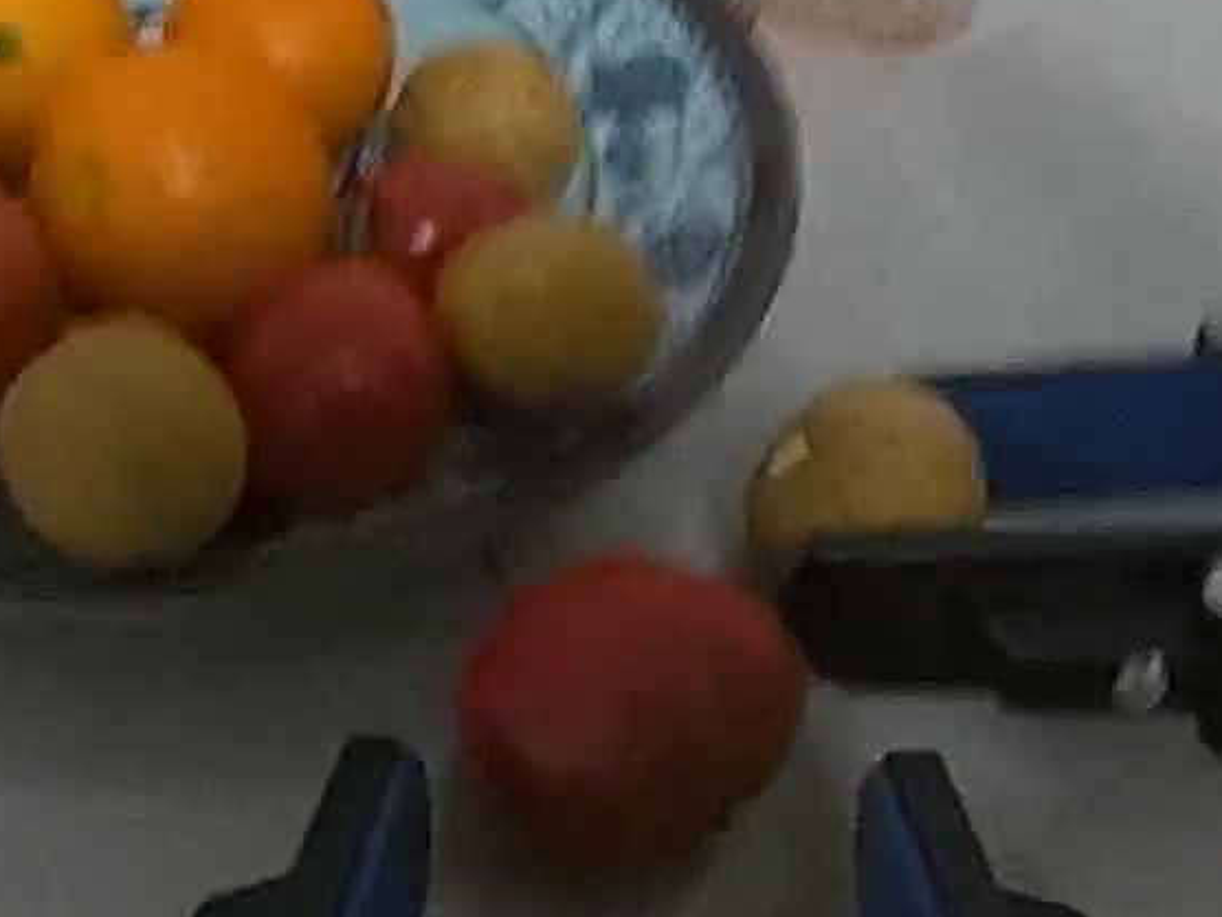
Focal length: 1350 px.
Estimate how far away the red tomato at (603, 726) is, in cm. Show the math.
True size ~ 3.1 cm
Opposite edges: (502, 828), (741, 588)
Apparent size = sqrt((741 - 502)**2 + (828 - 588)**2) = 339 px
Depth = focal length * true size / apparent size = 1350 * 3.1 / 339 = 12.3 cm
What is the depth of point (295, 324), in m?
0.132
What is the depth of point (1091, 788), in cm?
15.2
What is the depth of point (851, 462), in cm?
14.5
